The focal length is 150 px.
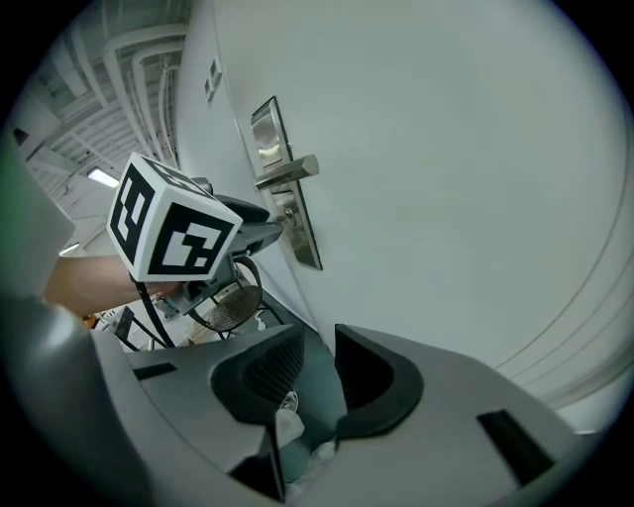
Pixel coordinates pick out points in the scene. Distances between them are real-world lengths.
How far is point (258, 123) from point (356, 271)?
31.7 cm

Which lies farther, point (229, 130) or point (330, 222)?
point (229, 130)

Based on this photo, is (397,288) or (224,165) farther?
(224,165)

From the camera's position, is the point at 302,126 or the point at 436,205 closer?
the point at 436,205

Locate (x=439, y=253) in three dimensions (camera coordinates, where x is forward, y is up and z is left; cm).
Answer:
(15.3, -0.4, -14.7)

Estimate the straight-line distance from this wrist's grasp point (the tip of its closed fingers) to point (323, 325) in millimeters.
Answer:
529

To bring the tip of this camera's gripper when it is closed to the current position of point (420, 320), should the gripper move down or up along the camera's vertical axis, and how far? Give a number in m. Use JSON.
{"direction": "down", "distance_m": 0.072}

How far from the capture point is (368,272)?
251 millimetres

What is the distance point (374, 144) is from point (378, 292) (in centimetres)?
23.4

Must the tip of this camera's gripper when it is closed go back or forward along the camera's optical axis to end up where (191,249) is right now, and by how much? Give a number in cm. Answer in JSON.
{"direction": "back", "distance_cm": 2.0}

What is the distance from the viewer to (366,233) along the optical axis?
8.30 inches

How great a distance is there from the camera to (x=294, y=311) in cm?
104.2

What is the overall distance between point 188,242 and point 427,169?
214mm

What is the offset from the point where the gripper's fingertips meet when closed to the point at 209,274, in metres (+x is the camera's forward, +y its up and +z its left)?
(0.004, 0.032, 0.087)

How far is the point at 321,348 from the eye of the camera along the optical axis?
2.997ft

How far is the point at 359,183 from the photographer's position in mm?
176

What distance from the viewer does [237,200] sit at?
0.20 metres

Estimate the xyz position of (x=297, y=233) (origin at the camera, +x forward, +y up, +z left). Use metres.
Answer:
(0.300, 0.035, 0.043)

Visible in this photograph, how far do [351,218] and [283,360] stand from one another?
0.624 feet

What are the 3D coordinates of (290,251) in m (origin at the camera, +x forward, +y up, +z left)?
(0.372, -0.001, 0.071)

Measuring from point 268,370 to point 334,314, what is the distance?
403 mm

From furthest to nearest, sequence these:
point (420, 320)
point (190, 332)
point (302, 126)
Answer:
point (190, 332) → point (420, 320) → point (302, 126)

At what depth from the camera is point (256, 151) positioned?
0.819 feet

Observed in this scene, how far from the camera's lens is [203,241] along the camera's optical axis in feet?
0.30

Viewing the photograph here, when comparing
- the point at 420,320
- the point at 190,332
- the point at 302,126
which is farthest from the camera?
the point at 190,332

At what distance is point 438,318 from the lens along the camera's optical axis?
0.19 meters

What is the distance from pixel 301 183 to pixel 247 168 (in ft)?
1.13
